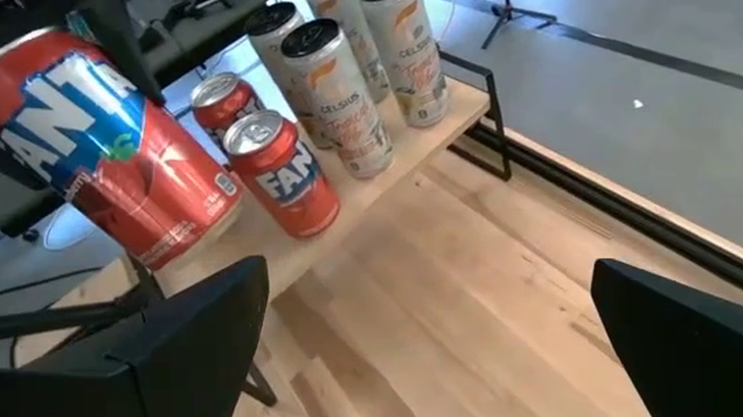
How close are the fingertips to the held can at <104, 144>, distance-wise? The gap from the gripper tips to the held can at <104, 144> is around 7.2 inches.
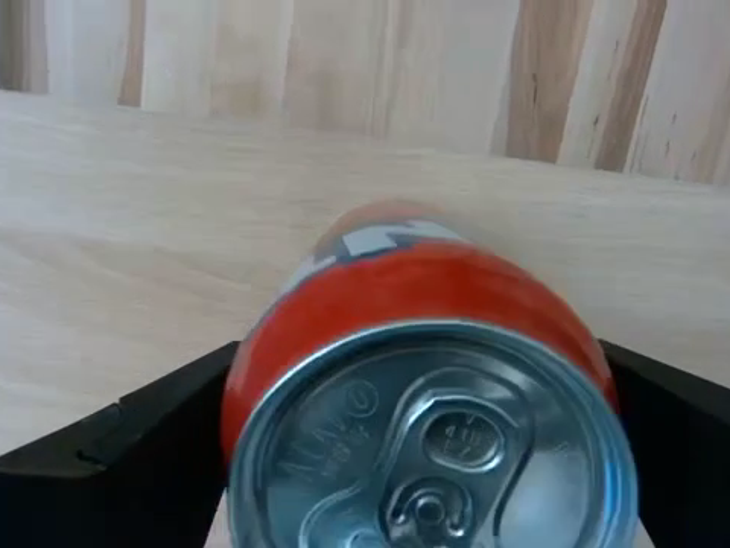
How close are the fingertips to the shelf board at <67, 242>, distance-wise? The gap from the gripper tips to the shelf board at <67, 242> is around 5.7 inches.
